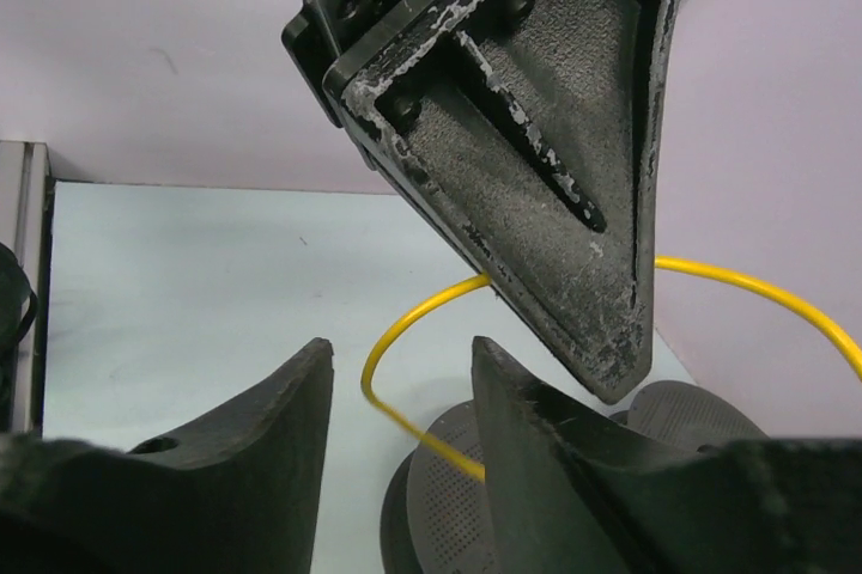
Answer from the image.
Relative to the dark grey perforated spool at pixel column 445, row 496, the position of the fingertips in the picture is higher.
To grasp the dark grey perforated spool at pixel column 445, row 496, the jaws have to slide right.
